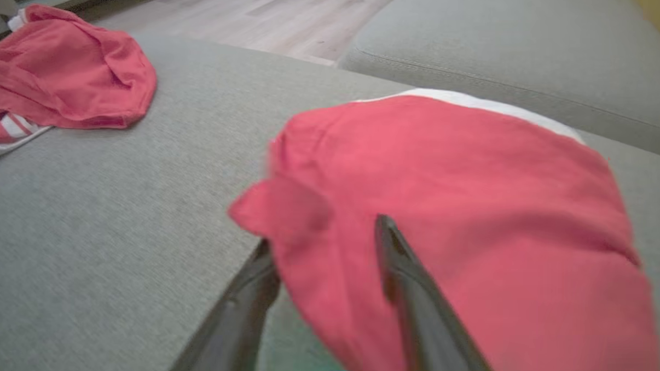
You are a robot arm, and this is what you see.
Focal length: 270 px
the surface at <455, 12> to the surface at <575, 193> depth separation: 0.35 m
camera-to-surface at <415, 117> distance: 0.16 m
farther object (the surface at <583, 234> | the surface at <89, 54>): the surface at <89, 54>
